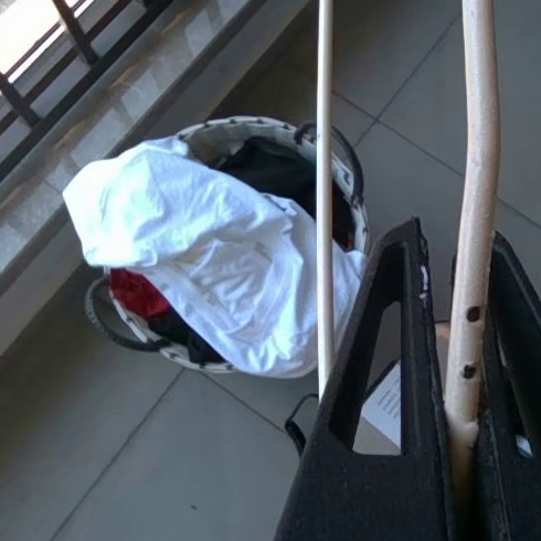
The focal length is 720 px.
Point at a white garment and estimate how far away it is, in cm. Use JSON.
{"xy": [176, 223], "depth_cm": 90.5}
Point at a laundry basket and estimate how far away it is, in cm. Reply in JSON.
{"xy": [214, 138], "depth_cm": 105.3}
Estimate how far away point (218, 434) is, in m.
1.26
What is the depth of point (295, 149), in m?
1.05
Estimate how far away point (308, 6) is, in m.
1.43
